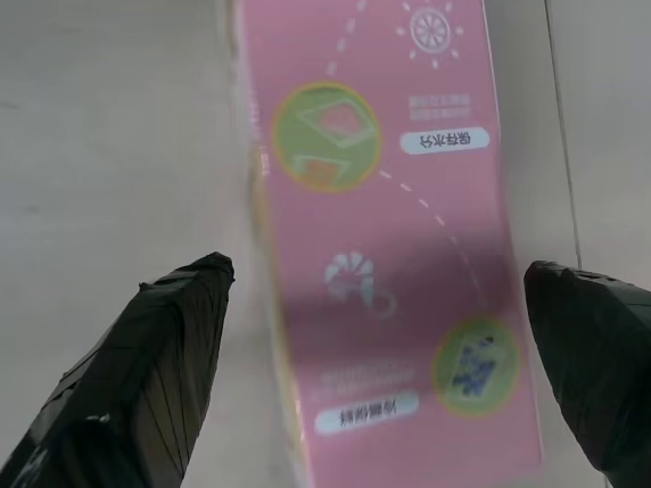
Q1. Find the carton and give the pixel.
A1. (x=382, y=213)

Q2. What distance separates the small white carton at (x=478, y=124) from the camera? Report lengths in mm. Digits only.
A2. Not in the image

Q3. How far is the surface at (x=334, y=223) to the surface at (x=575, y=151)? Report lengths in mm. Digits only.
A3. 107

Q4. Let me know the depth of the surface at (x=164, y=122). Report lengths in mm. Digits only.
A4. 123

